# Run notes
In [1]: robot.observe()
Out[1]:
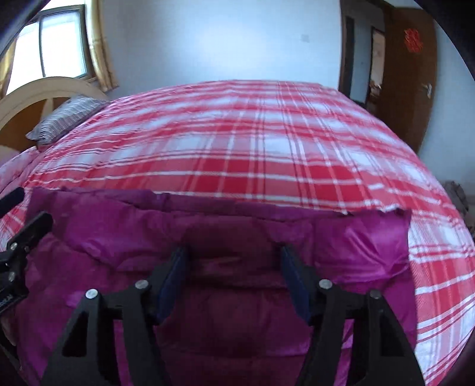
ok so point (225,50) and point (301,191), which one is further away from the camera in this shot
point (225,50)
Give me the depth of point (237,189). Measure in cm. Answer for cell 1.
24.6
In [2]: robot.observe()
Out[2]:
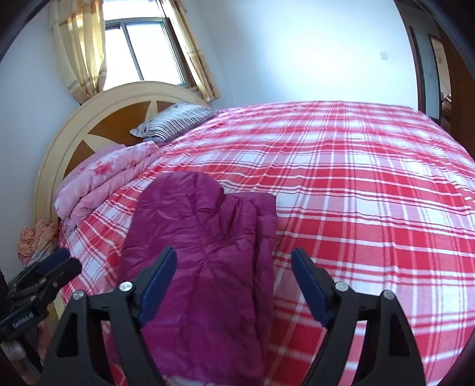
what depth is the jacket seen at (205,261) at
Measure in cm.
18.7
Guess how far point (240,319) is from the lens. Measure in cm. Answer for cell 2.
13.6
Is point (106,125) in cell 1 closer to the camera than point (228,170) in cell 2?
no
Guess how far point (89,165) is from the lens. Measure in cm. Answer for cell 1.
34.8
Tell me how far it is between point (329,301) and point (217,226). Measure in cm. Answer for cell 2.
18.5
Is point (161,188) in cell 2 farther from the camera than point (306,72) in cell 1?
no
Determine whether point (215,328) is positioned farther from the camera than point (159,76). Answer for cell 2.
no
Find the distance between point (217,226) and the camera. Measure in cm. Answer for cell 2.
23.5
